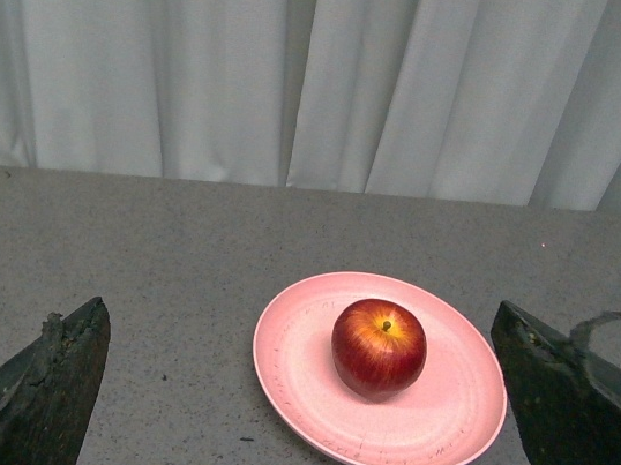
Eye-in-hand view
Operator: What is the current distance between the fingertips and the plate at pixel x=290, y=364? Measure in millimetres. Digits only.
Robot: 343
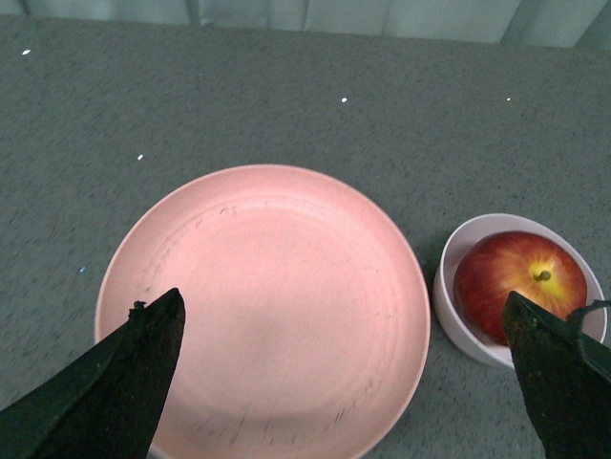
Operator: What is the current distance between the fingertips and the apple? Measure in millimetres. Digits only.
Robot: 181
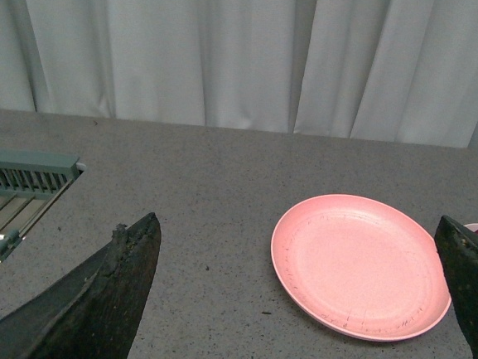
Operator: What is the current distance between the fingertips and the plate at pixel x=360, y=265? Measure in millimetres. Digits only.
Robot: 366
